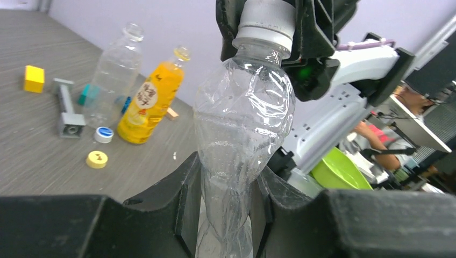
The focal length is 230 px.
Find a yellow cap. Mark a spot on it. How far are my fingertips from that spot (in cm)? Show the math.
Where the fingertips would meet: at (222, 158), depth ≈ 14.9 cm
Yellow cap: at (97, 158), depth ≈ 38.4 cm
Forward = object depth − fingertip depth = 38.4 − 14.9 = 23.5 cm
Right of the fingertips ≈ -21.3 cm
Down from the fingertips ≈ 2.9 cm
Straight-line distance = √(forward² + right² + down²) = √(23.5² + (-21.3)² + 2.9²) = 31.8 cm
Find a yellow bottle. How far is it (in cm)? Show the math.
Position in the image: (144, 114)
Edges: (125, 140), (188, 50)
Size in the image = √((188 − 125)² + (140 − 50)²) = 110 px
Actual size ≈ 21.6 cm
Distance from the camera = focal length × actual size ÷ size in the image = 230 × 21.6 ÷ 110 = 45.2 cm
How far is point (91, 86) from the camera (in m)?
0.41
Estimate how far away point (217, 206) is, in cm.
11.4
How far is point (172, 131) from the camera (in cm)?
59.6
